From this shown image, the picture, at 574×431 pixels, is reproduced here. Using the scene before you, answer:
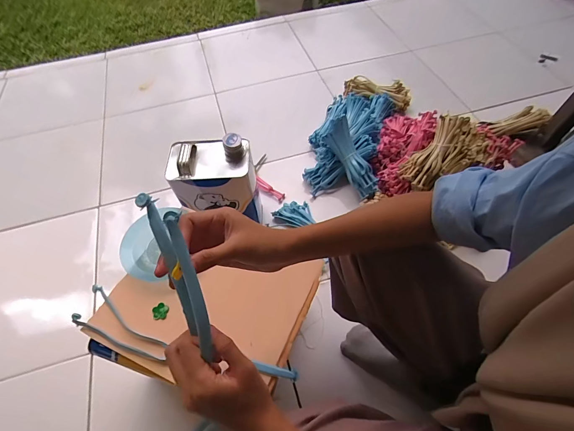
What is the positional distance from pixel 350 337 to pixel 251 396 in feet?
1.35

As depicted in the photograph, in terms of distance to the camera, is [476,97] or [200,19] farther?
[200,19]

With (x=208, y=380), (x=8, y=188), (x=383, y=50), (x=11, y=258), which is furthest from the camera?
(x=383, y=50)

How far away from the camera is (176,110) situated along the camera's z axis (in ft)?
3.53

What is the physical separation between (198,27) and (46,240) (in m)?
1.56

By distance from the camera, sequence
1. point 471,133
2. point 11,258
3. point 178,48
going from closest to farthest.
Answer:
point 471,133 < point 11,258 < point 178,48

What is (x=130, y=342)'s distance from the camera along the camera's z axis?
0.42 metres

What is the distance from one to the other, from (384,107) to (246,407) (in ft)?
2.87

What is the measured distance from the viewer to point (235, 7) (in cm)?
191.3

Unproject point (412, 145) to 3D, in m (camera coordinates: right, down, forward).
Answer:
(0.319, -0.178, 0.780)

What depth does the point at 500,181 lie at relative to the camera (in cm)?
29.7

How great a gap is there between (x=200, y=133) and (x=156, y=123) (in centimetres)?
15.3

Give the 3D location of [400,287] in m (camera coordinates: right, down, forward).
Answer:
(0.149, 0.094, 0.404)

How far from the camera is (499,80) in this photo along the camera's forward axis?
1.21 meters

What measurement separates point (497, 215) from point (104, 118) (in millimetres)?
1157

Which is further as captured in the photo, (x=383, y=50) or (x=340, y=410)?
(x=383, y=50)

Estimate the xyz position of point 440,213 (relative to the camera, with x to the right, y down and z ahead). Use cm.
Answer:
(17.1, -0.3, 34.2)

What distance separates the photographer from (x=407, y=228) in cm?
35.9

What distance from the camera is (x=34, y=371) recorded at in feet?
2.10

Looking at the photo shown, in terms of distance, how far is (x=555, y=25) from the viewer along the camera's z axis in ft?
3.62

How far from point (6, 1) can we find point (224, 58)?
1.68m

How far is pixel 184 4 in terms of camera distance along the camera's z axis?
74.30 inches

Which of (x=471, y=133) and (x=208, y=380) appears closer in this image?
(x=208, y=380)
